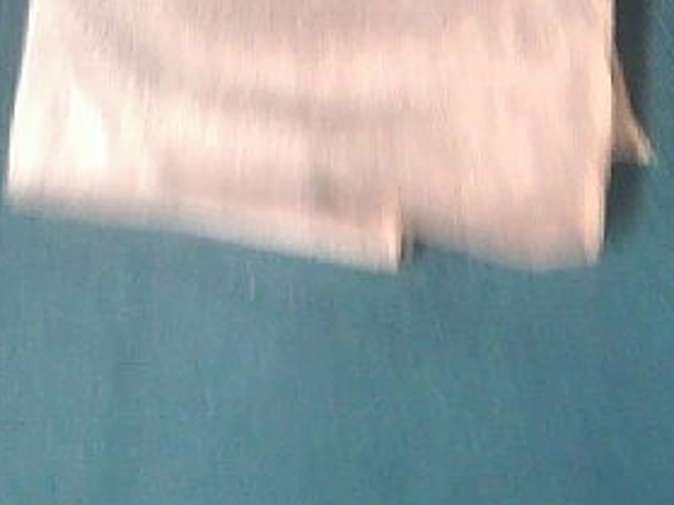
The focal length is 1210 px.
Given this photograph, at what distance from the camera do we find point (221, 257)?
0.409 metres

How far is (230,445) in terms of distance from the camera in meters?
0.408

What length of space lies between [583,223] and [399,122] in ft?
0.220

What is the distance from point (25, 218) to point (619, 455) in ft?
0.714

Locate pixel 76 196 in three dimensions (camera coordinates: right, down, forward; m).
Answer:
(-0.087, -0.018, 0.428)

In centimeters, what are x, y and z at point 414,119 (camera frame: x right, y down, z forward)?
(2.4, -4.2, 38.4)

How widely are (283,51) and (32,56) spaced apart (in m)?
0.090

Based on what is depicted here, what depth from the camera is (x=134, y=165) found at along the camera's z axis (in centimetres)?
42.0

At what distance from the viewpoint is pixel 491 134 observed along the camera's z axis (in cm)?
37.5

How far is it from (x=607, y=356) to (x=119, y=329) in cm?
16.6

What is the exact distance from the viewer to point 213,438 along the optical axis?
16.17 inches

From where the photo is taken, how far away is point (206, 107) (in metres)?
0.410

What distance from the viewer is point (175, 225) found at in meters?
0.415

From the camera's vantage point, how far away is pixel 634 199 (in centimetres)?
35.9

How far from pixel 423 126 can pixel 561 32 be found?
0.169ft

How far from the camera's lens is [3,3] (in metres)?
0.438

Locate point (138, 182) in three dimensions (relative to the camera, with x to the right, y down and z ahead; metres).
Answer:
(-0.065, -0.023, 0.420)

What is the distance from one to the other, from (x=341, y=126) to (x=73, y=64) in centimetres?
9.7
